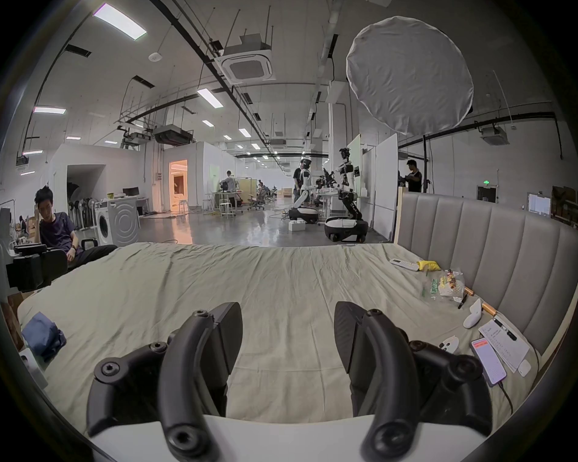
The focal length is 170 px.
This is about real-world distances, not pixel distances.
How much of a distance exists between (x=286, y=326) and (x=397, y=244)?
3.081ft

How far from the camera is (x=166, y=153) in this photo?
5.983 metres

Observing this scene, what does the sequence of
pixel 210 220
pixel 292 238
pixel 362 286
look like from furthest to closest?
pixel 210 220 → pixel 292 238 → pixel 362 286

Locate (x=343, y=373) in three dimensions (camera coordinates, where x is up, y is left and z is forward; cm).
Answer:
(-28.2, -10.8, 25.4)

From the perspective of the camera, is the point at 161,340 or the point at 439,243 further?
the point at 439,243

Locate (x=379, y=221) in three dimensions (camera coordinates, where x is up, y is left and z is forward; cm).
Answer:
(18.4, -172.3, 302.0)

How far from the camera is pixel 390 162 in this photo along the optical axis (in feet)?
7.753

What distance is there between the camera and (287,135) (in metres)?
7.332

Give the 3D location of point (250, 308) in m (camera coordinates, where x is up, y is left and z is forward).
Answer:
(-0.226, 0.114, 0.465)

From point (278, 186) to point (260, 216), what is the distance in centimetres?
238.0

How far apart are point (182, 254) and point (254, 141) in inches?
304.15

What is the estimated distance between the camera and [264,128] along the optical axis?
7174 mm

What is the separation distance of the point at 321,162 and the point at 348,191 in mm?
5105

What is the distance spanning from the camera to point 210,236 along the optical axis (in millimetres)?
3299

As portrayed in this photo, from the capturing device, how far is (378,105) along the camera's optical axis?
2.824ft

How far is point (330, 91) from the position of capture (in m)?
3.386

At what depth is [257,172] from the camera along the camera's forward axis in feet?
23.293

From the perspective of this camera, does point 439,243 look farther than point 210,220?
No

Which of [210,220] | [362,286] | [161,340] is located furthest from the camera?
[210,220]

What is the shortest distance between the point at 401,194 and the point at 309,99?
679.3cm

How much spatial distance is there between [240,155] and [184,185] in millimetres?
2822

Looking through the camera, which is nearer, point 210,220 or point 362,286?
point 362,286

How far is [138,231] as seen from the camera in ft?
6.808
